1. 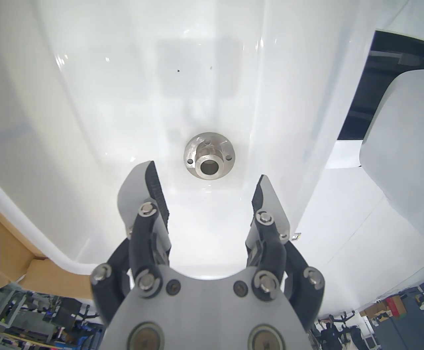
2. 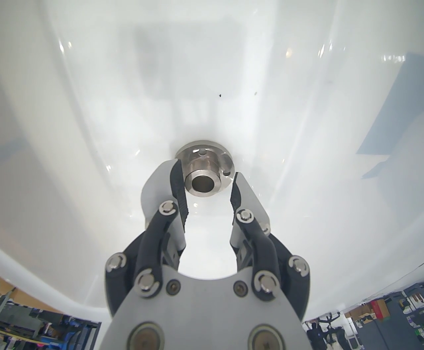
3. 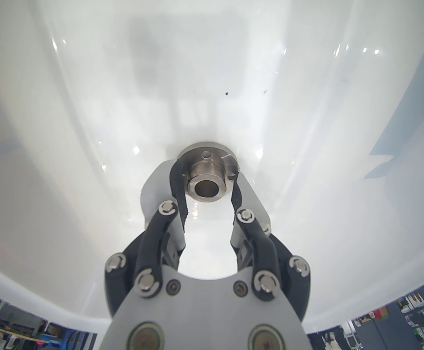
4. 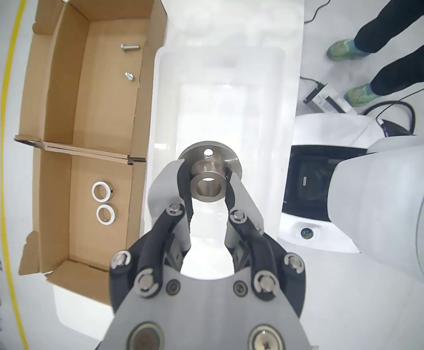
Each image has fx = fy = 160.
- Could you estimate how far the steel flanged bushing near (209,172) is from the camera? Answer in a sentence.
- The camera is separated from the steel flanged bushing near (209,172) by 4.7 in.
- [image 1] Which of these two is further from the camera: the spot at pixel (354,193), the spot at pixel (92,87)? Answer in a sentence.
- Measured from the camera, the farther of the spot at pixel (354,193) and the spot at pixel (92,87) is the spot at pixel (354,193).
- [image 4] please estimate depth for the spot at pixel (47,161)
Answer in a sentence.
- The spot at pixel (47,161) is at a depth of 13.2 in.
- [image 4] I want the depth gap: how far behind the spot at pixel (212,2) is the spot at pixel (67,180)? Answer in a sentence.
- The camera's distance to the spot at pixel (67,180) is greater than its distance to the spot at pixel (212,2) by 2.9 in.
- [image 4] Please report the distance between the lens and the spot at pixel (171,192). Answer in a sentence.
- The camera's distance to the spot at pixel (171,192) comes out to 3.8 in.
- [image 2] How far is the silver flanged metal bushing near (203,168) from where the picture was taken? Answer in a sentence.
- Looking through the camera, the silver flanged metal bushing near (203,168) is about 4.8 in away.
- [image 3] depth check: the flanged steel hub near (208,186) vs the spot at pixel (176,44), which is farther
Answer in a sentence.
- Checking the flanged steel hub near (208,186) against the spot at pixel (176,44), the farther from the camera turns out to be the flanged steel hub near (208,186).
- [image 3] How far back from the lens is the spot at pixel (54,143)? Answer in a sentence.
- The spot at pixel (54,143) appears at a camera distance of 4.8 in.
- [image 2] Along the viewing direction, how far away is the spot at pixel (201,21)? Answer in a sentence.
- Looking through the camera, the spot at pixel (201,21) is about 3.4 in away.
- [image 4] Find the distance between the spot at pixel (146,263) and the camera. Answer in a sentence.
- The spot at pixel (146,263) appears at a camera distance of 2.5 in.
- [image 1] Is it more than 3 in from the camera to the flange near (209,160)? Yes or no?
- Yes
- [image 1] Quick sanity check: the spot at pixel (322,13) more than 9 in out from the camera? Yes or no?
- No
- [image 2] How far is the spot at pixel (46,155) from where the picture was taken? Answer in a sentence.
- The spot at pixel (46,155) sits 5.4 in from the camera.
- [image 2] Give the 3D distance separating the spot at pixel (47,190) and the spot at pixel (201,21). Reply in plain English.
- Straight-line distance, the spot at pixel (47,190) to the spot at pixel (201,21): 8.0 in.
